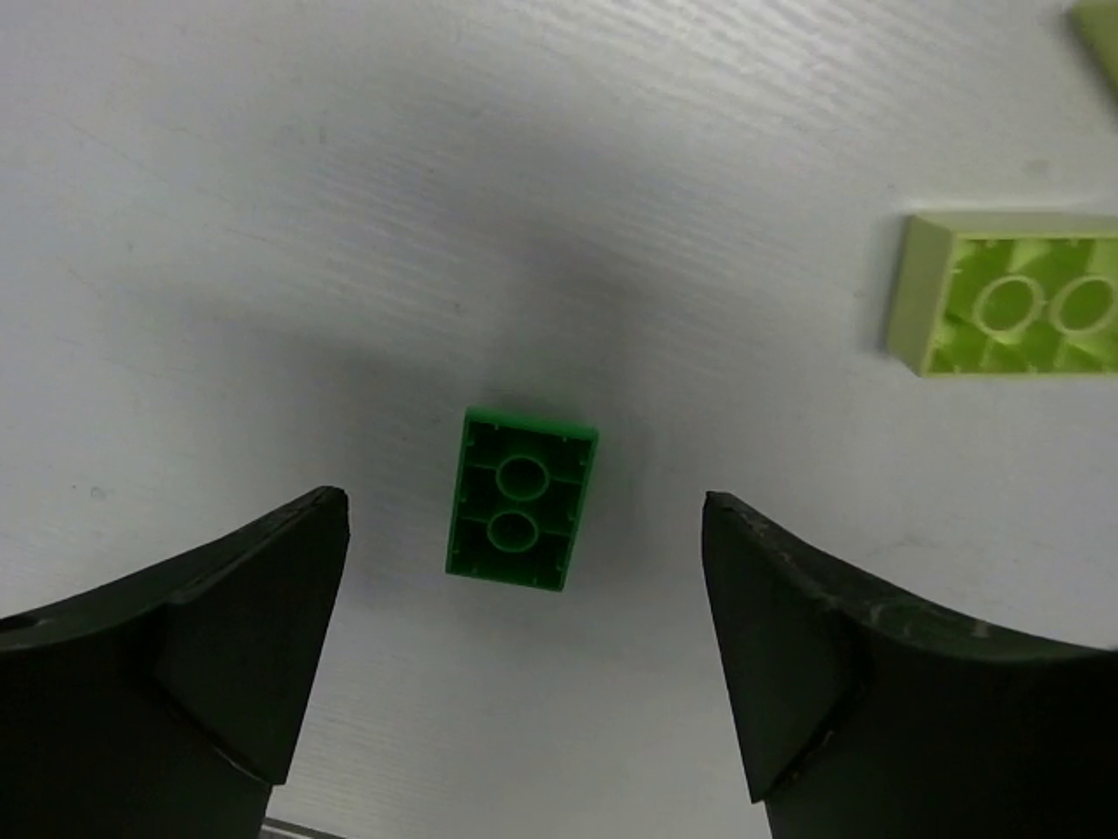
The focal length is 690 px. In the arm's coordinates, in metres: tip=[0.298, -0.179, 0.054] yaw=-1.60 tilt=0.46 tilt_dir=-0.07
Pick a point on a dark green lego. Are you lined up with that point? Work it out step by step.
Dark green lego: pixel (521, 464)
Going straight down, the gripper lands at: (523, 464)
Error right in the image ≈ -0.001 m
Error up in the image ≈ -0.002 m
Image right, in the arm's axes = (cos(yaw), sin(yaw)) = (cos(-1.60), sin(-1.60)) = (-0.029, -1.000)
Image up, in the arm's axes = (-sin(yaw), cos(yaw)) = (1.000, -0.029)
Move = error right × image right + error up × image up = -0.001 × (-0.029, -1.000) + (-0.002) × (1.000, -0.029) = (-0.002, 0.001) m
Target = tip + move = (0.298, -0.179) + (-0.002, 0.001) = (0.296, -0.178) m
Distance to move = √((-0.002)² + 0.001²) = 0.002 m
Lined up (within 0.02 m)? 0.002 < 0.02, so yes
